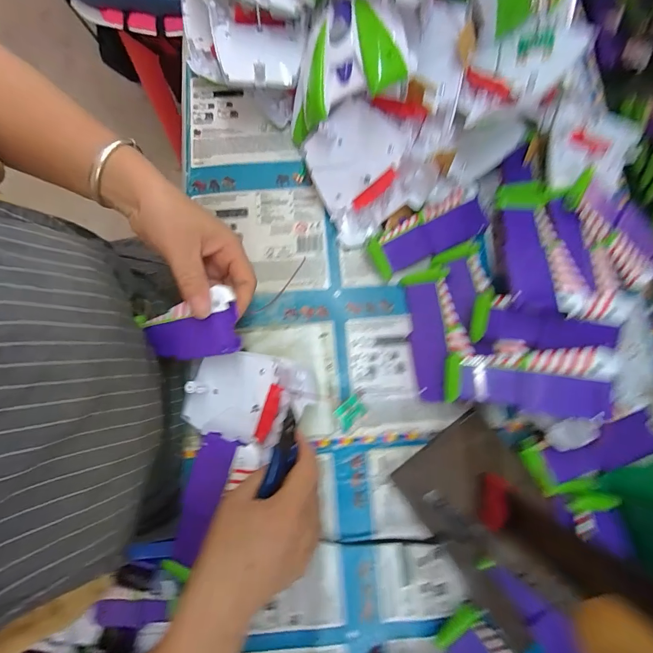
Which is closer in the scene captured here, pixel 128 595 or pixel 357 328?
pixel 357 328

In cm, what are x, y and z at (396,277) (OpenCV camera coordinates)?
(6.8, -4.7, 33.0)

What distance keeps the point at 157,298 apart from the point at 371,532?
0.301 metres

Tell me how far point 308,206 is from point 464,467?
0.930ft

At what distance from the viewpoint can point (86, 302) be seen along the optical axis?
0.226 m

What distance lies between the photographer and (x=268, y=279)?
33.4 centimetres

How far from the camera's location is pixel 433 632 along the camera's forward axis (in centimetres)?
27.4

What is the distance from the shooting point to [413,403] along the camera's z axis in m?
0.310

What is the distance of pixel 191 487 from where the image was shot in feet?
0.954

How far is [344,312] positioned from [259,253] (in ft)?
0.340

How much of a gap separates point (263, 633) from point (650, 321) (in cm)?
44.3

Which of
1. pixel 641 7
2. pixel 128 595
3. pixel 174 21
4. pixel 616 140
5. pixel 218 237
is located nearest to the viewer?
pixel 218 237

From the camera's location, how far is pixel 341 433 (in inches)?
12.10

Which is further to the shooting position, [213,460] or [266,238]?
[266,238]

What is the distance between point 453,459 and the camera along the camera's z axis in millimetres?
287

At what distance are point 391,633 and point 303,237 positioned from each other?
0.354m

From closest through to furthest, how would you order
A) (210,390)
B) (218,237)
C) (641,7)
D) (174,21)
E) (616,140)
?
(218,237) < (210,390) < (616,140) < (641,7) < (174,21)

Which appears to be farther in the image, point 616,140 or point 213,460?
point 616,140

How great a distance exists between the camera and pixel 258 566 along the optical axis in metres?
0.221

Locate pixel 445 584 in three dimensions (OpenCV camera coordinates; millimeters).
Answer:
(98, 214, 282)

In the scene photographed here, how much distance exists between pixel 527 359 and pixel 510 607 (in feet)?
0.639

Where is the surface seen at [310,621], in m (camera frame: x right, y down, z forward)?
(-0.013, 0.242, 0.278)

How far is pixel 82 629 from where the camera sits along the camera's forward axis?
45.6cm
